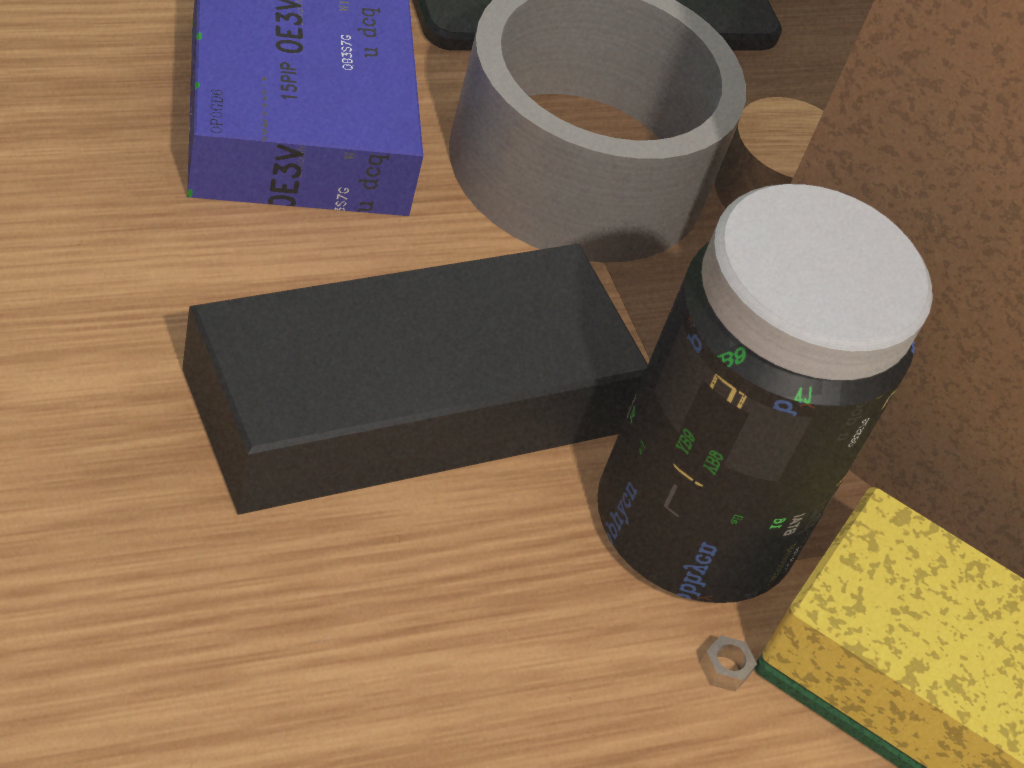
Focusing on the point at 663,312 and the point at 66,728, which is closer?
the point at 66,728

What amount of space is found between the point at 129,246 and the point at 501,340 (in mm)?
126

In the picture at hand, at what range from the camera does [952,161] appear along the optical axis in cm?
47.6

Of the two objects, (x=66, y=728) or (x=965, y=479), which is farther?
(x=965, y=479)

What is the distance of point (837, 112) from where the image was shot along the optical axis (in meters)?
0.49

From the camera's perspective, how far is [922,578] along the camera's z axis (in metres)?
0.49

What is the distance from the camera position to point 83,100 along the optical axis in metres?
0.59

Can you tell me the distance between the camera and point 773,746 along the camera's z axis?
489 mm

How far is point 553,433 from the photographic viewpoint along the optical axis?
1.745ft

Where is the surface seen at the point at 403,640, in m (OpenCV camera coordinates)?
(-0.030, 0.070, 0.485)

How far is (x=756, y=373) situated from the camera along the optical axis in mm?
440

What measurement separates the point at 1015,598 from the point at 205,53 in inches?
12.00

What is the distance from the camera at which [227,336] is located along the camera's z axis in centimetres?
50.0

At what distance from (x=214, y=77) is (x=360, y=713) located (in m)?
0.22

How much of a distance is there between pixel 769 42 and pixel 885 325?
279 millimetres

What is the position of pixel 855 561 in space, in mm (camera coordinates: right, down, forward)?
(95, 49, 492)

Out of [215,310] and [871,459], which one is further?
[871,459]

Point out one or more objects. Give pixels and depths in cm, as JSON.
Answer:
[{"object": "nut", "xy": [733, 653], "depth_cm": 50.2}, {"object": "block", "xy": [408, 374], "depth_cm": 50.6}]
